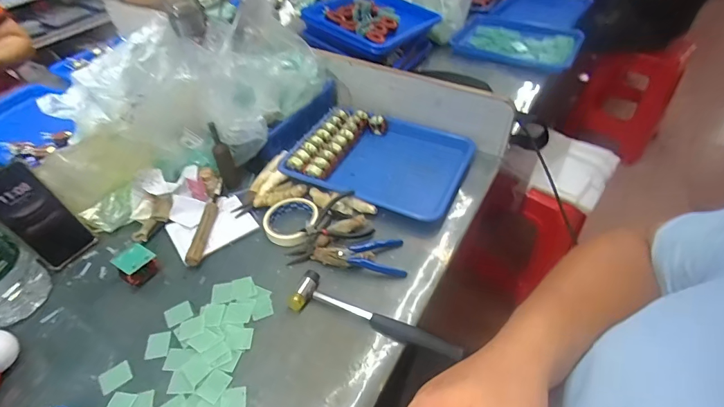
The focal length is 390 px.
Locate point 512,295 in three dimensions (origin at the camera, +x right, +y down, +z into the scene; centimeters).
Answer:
(48.6, 29.6, 125.3)

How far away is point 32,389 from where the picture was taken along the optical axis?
20.45 inches

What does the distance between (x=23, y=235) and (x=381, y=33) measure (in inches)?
31.05

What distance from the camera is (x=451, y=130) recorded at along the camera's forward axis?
0.798 metres

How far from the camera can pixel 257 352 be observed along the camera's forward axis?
0.524 meters

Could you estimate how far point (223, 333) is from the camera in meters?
0.533

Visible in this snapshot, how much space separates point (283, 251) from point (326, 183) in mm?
152

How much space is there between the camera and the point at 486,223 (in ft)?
3.783

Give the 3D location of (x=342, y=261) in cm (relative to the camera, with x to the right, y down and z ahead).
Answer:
(-2.9, 8.9, 59.7)

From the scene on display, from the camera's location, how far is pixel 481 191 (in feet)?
2.338

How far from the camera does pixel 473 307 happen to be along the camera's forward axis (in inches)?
49.99

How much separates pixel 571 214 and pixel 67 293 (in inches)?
44.42

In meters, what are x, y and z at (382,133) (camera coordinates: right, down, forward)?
(0.045, -0.153, 0.847)

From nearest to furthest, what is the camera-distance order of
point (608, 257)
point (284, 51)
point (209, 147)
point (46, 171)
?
point (608, 257)
point (46, 171)
point (209, 147)
point (284, 51)

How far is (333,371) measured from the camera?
50.6cm

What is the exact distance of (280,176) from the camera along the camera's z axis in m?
0.738

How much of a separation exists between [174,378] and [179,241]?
232 mm

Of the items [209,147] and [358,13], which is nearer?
[209,147]

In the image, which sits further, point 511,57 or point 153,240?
point 511,57

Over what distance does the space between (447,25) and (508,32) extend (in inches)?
9.75

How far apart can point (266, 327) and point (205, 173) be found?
316 mm

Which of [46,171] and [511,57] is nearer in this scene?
[46,171]

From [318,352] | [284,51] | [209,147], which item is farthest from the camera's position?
[284,51]
